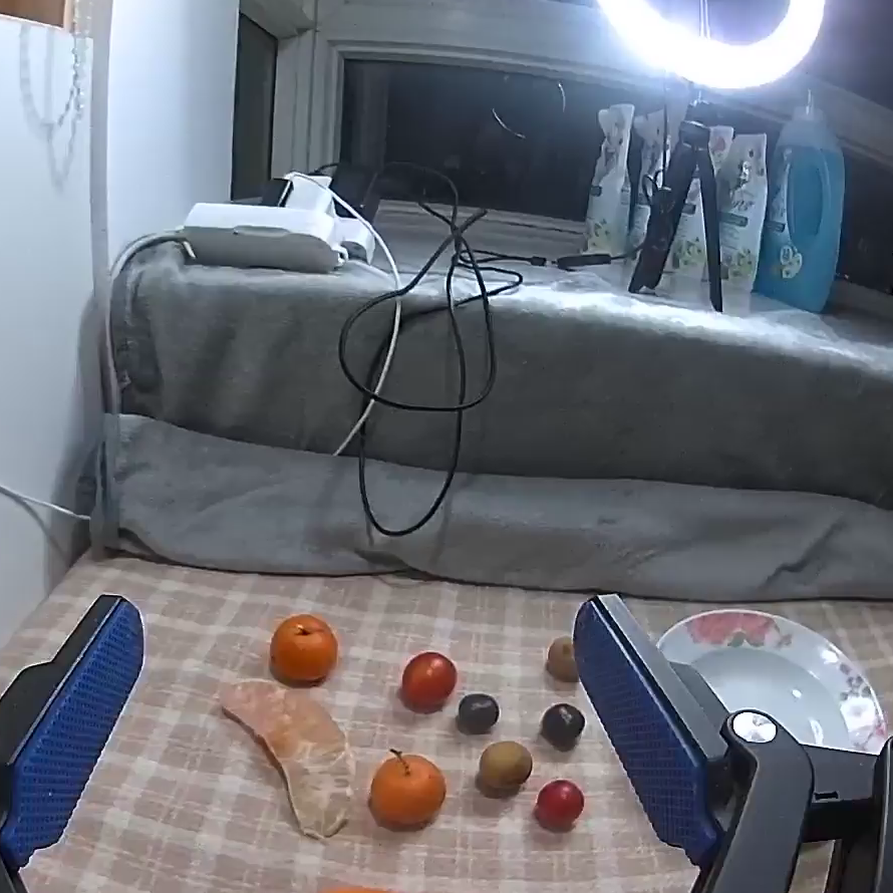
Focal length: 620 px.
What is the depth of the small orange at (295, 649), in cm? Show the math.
True size: about 4.0 cm
Endpoints: (270, 649), (337, 649)
Size in pixels = 337 - 270 = 67 px
Distance from the camera = focal length * true size / size in pixels = 620 * 4.0 / 67 = 37.0 cm
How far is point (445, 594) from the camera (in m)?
0.434
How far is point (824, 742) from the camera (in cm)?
26.8
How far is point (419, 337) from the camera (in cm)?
43.6
